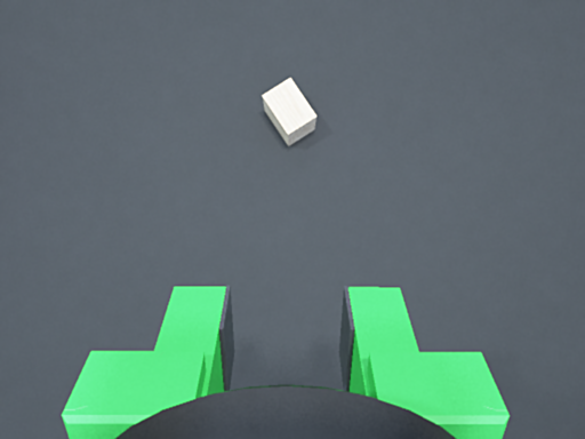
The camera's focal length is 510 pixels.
Give the depth of the spot at <445, 222> relative to the camera.
(a) 22.3 centimeters
(b) 14.8 centimeters
(c) 9.9 centimeters
(d) 33.5 centimeters
d
What distance is the block at <289, 111> from the camera at?
(a) 52.9 centimeters
(b) 31.5 centimeters
b
If I'm looking through this camera, how far away is the spot at <520, 290>?
(a) 18.2 centimeters
(b) 33.0 centimeters
b
What's the distance to the spot at <481, 26> from the camera position?
(a) 68.4 centimeters
(b) 35.1 centimeters
b
Check whether the distance from the camera to the spot at <238, 180> is below 16 centimeters.
(a) Yes
(b) No
b
If I'm looking through this camera, how far away is the spot at <209, 30>?
(a) 35.1 centimeters
(b) 24.8 centimeters
a
